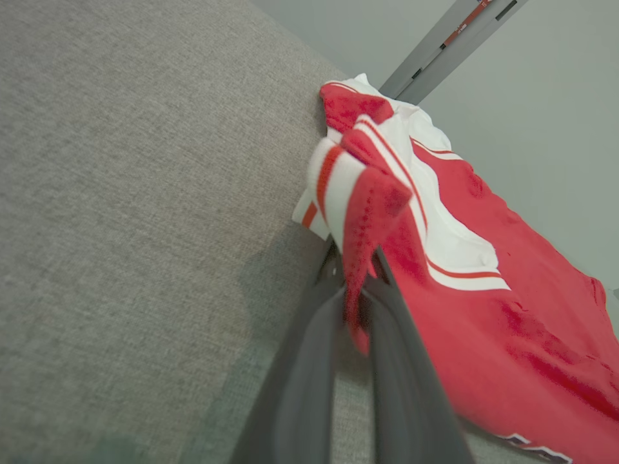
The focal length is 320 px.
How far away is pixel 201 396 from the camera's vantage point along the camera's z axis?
0.343 feet

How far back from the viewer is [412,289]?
15.9 centimetres

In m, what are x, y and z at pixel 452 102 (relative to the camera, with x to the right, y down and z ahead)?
(0.270, -0.246, 0.559)

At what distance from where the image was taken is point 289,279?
0.139 metres

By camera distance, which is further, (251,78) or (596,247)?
(596,247)

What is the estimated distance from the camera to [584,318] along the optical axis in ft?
0.907

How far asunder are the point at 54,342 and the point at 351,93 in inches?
8.18

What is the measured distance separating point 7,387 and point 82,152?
7.8 centimetres

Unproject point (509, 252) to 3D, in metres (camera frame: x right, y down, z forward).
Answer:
(0.181, 0.019, 0.267)

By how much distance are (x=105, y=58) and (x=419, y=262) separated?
18.0 centimetres

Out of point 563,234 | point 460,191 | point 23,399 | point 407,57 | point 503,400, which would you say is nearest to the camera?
point 23,399

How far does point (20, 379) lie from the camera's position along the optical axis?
0.283ft

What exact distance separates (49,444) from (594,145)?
837 millimetres

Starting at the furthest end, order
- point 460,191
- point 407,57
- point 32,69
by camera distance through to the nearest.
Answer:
point 407,57, point 460,191, point 32,69

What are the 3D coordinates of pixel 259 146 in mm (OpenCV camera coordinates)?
(-26, -45, 167)

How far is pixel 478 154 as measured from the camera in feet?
2.065

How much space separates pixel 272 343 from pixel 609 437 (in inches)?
9.58

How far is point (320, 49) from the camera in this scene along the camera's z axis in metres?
0.530

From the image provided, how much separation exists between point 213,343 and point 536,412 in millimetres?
175

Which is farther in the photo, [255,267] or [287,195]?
[287,195]

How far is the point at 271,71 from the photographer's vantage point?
209 mm

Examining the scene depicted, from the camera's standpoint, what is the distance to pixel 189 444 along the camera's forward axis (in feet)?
0.321

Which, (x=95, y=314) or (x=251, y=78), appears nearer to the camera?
(x=95, y=314)
